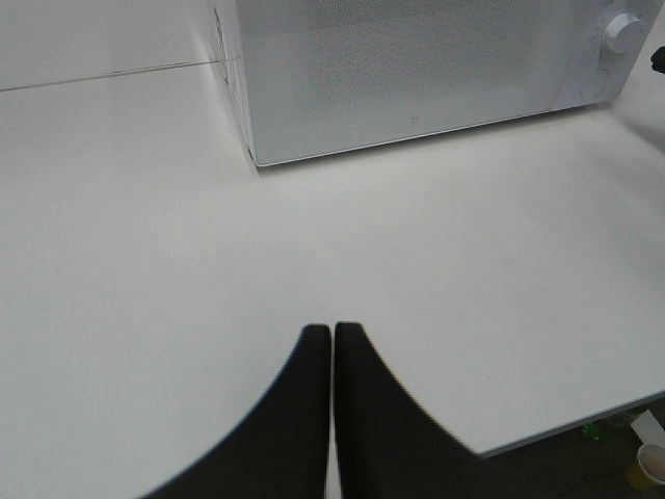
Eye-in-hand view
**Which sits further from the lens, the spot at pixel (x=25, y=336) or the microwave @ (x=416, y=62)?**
The microwave @ (x=416, y=62)

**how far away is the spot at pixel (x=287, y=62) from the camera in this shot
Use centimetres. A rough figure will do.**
Roughly 43 cm

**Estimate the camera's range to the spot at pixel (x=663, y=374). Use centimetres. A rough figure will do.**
Roughly 39 cm

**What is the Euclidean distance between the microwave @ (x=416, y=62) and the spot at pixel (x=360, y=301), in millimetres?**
Roughly 226 mm

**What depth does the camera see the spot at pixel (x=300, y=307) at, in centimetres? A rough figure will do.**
Roughly 42 cm

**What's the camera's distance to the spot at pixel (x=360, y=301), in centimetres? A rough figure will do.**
Roughly 43 cm

